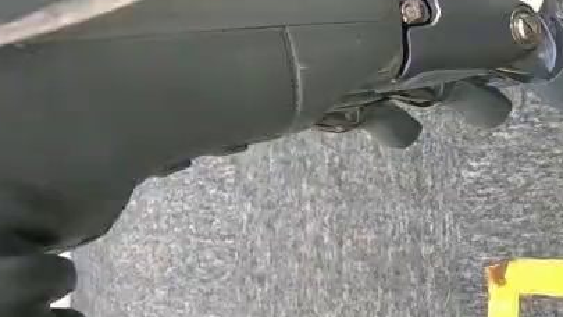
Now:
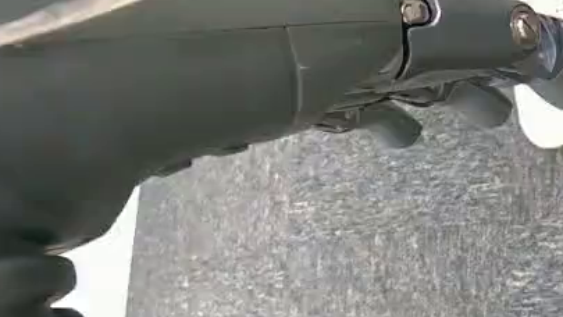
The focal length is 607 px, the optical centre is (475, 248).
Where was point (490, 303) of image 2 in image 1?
[445, 194]
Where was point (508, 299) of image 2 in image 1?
[463, 190]
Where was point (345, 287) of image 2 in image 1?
[299, 180]
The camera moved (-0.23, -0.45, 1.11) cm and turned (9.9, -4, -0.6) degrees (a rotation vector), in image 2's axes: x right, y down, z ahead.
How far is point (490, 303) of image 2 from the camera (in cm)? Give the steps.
Same point in image 1: (445, 194)
Lens distortion: small
Corrected for the turn = (445, 194) rotated by (-9.9, 4, 0.6) degrees = (488, 299)
Shift in y = 299 - 303 = -4 px, too small to triangulate
Estimated depth: about 95.5 cm
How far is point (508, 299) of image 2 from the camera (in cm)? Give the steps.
Same point in image 1: (463, 190)
Lens distortion: small
Corrected for the turn = (463, 190) rotated by (-9.9, 4, 0.6) degrees = (506, 295)
Shift in y = 295 - 299 = -4 px, too small to triangulate
Estimated depth: about 93.3 cm
